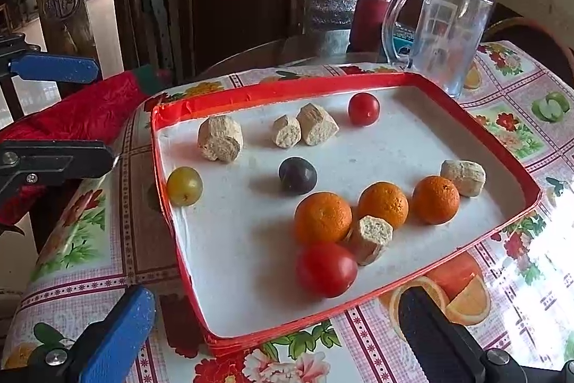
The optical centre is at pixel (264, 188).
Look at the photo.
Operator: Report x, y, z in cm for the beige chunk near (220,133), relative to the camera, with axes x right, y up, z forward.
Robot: (-3.9, 4.7, 23.0)
